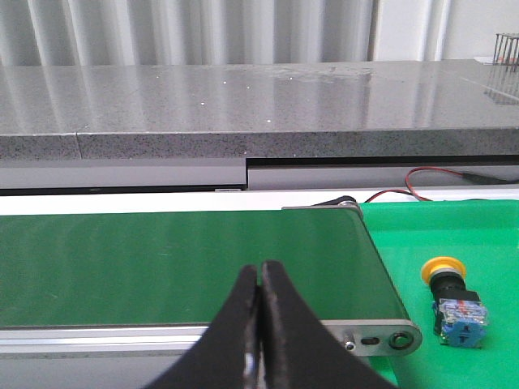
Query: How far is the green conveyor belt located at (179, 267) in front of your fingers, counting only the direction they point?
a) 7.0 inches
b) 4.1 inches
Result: a
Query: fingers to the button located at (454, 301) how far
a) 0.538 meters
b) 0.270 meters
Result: b
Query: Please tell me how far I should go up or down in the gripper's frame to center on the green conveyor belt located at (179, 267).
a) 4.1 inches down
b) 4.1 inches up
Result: a
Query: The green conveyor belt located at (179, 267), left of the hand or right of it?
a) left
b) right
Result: a
